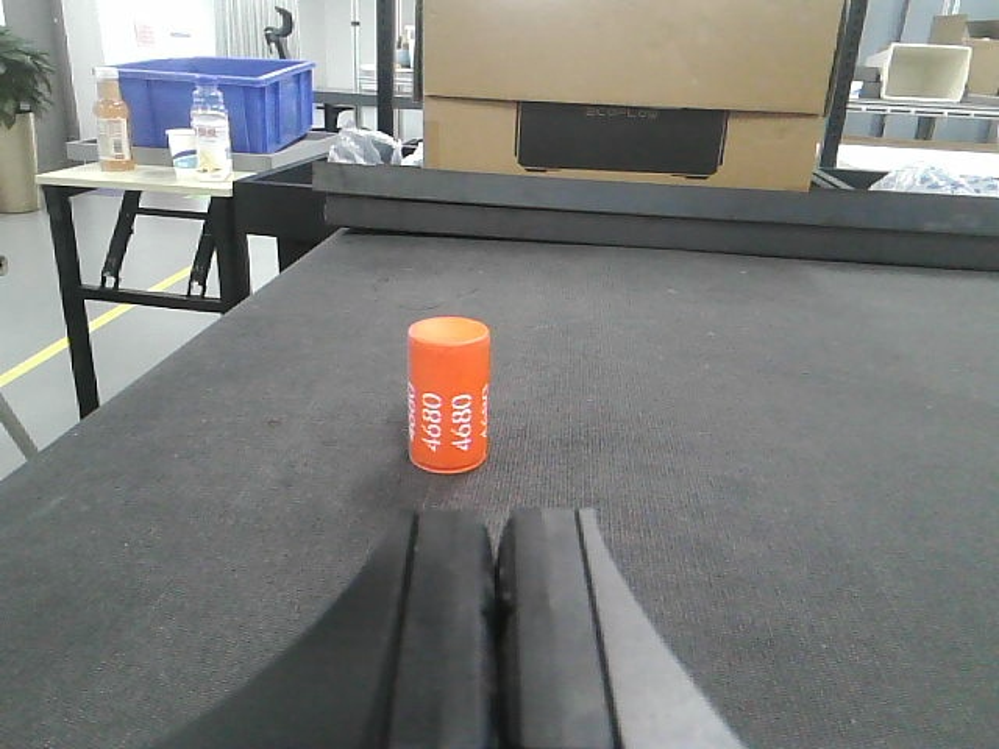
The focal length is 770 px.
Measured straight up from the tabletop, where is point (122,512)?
approximately 0.0 cm

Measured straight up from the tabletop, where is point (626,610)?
approximately 17.3 cm

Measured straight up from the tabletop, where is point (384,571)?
approximately 17.2 cm

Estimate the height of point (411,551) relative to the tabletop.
approximately 17.2 cm

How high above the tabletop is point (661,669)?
approximately 17.5 cm

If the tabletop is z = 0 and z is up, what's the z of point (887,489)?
approximately 0.0 cm

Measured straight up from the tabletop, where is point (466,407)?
approximately 4.2 cm

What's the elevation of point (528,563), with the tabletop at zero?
approximately 17.3 cm

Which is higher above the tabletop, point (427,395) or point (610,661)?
point (610,661)

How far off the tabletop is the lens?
approximately 23.3 cm

